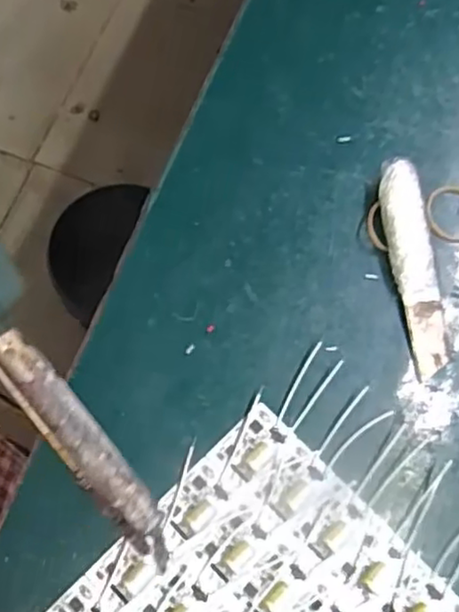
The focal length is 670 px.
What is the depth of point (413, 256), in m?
0.31
